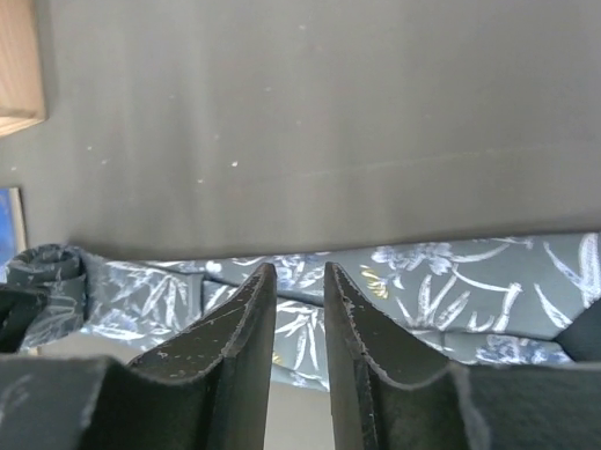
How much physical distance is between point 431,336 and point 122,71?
0.845ft

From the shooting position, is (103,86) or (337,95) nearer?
(337,95)

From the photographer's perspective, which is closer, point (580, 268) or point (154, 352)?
point (154, 352)

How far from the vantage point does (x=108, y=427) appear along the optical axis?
0.114 feet

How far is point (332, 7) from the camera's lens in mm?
205

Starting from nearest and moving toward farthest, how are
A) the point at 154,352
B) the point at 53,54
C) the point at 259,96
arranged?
the point at 154,352
the point at 259,96
the point at 53,54

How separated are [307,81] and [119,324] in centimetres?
21.9

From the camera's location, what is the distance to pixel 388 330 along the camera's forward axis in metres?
0.091

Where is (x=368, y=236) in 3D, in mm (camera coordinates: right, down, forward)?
(31, 5, 206)

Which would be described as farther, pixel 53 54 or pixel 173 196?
pixel 53 54

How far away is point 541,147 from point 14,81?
37.1 centimetres

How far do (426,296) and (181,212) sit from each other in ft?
0.528

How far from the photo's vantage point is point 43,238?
1.286 feet

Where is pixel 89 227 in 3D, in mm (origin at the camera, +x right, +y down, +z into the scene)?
(-159, 2, 345)

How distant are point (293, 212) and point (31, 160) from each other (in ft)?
0.932

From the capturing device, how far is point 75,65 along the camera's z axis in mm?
337

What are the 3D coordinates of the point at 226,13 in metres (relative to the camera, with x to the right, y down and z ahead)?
(-0.040, -0.116, 0.244)

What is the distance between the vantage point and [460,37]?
0.569 ft

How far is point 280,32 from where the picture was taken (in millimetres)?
224

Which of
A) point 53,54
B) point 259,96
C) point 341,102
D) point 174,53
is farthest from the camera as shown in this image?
point 53,54

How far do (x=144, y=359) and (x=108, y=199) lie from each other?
279 millimetres

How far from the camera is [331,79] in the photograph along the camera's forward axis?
209 mm

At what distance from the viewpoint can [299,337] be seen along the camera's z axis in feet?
0.736
